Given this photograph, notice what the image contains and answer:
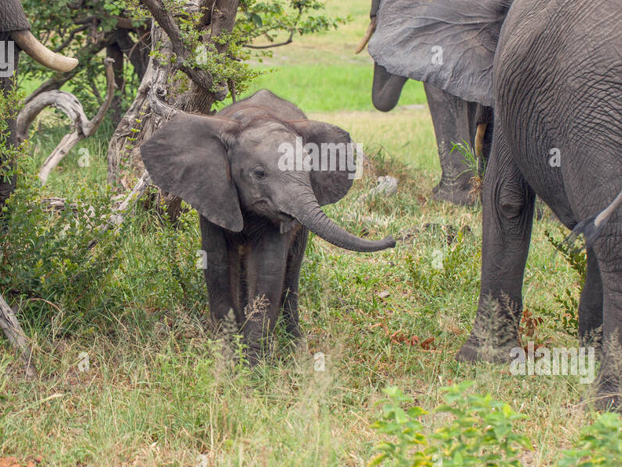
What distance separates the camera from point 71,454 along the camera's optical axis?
4.55 meters

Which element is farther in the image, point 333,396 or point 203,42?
point 203,42

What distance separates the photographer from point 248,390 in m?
5.11

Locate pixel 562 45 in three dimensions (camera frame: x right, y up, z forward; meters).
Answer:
(1.11, 0.83, 4.79)

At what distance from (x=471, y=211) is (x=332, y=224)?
4.09m

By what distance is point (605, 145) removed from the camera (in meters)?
4.65

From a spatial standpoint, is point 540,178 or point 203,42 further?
point 203,42

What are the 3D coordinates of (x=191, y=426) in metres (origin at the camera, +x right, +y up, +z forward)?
(-0.52, -0.83, 4.78)

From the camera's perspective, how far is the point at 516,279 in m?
5.86

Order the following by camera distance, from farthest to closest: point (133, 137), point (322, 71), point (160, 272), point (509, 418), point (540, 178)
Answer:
point (322, 71), point (133, 137), point (160, 272), point (540, 178), point (509, 418)

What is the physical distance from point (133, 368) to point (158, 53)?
2.20m

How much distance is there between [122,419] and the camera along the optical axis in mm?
4824

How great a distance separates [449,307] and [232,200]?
173cm

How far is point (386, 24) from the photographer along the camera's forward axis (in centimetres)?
622

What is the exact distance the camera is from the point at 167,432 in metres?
4.82

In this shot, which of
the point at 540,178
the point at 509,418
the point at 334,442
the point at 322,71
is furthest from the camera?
the point at 322,71

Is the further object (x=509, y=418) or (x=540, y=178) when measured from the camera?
(x=540, y=178)

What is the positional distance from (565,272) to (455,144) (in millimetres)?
2187

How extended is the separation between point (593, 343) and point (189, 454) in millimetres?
2220

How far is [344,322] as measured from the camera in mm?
6117

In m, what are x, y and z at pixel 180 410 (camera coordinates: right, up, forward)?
(-0.58, -0.78, 4.86)

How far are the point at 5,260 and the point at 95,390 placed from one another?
111 centimetres

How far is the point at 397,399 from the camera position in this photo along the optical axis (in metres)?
3.66
